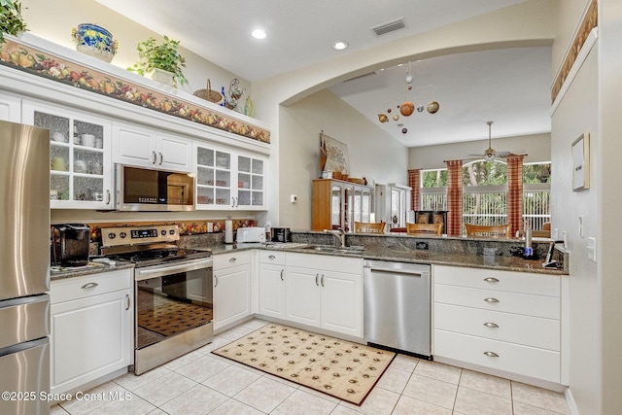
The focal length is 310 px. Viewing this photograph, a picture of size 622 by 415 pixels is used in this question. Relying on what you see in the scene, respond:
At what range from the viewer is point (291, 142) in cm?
455

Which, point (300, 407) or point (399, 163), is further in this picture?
point (399, 163)

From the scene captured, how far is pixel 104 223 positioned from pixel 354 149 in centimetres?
478

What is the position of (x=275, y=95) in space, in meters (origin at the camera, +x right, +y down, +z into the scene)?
(-0.50, -1.59, 4.36)

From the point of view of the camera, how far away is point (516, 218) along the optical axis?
8164 millimetres

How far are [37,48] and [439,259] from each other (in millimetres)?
3495

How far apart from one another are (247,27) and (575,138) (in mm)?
3042

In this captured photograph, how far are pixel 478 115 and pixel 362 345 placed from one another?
569 centimetres

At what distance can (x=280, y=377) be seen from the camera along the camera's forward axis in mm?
2398

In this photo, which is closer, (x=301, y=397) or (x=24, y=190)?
(x=24, y=190)

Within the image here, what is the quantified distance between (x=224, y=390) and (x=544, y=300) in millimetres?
2407

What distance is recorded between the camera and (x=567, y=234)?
2.13m

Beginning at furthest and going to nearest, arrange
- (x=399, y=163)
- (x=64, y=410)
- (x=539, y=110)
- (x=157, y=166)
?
(x=399, y=163) → (x=539, y=110) → (x=157, y=166) → (x=64, y=410)

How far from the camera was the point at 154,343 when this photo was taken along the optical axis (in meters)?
2.53

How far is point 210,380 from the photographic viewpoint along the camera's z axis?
2.36 metres

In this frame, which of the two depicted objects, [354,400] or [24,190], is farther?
[354,400]

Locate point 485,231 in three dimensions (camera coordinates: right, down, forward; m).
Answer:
(2.04, 0.28, 3.57)

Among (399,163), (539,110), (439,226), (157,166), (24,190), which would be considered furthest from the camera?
(399,163)

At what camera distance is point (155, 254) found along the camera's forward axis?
283 centimetres

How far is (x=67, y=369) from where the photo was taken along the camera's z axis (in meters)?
2.05

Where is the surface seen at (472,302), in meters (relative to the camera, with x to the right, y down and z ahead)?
(1.29, 0.76, 2.44)

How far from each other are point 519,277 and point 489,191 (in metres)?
7.31

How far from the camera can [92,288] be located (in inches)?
86.1
